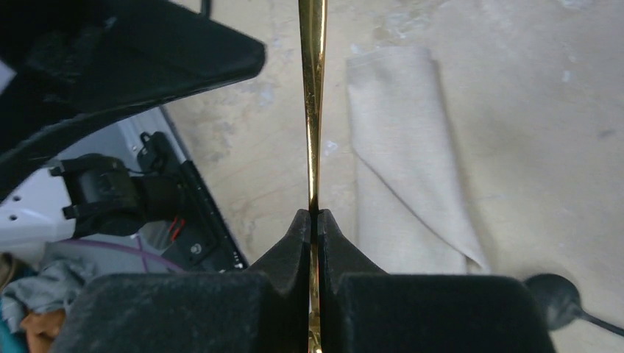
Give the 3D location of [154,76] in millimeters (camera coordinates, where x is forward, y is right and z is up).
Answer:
(120, -62, 40)

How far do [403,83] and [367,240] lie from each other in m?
0.151

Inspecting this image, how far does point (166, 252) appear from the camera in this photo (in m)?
0.475

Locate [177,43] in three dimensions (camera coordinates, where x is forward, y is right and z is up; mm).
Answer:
(125, -55, 55)

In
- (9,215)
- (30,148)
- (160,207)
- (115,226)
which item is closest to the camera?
(30,148)

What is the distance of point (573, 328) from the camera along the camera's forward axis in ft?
0.830

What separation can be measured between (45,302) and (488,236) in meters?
0.668

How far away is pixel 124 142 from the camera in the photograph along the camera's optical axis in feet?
1.729

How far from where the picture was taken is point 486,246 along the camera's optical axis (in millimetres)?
282

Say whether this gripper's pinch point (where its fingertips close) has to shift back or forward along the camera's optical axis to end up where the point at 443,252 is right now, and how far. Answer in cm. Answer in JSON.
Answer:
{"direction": "forward", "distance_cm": 12.0}

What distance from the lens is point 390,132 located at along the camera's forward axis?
0.290 metres

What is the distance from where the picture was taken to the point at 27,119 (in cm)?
10.8

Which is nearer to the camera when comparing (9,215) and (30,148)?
(30,148)

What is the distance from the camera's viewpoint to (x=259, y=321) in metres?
0.034

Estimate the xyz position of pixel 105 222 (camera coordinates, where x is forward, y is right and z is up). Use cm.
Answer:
(33.9, -22.7, -4.3)

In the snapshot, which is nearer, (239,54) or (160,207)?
(239,54)

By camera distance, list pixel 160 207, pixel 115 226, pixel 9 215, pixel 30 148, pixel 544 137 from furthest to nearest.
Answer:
pixel 160 207 → pixel 115 226 → pixel 9 215 → pixel 544 137 → pixel 30 148

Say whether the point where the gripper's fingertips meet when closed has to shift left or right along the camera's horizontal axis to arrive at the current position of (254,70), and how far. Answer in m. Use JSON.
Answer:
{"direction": "left", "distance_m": 0.025}

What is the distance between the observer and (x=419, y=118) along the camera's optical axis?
0.899 feet

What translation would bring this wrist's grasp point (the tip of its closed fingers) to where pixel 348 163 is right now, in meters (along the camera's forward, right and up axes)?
(0.192, 0.034, 0.035)

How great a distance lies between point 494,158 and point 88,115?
28.7cm

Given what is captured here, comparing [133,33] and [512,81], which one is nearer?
[133,33]

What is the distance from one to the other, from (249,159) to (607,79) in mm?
351

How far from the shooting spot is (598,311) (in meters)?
0.245

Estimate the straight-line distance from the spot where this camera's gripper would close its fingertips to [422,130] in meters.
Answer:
0.165

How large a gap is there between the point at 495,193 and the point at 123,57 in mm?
283

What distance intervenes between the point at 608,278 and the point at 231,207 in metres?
0.385
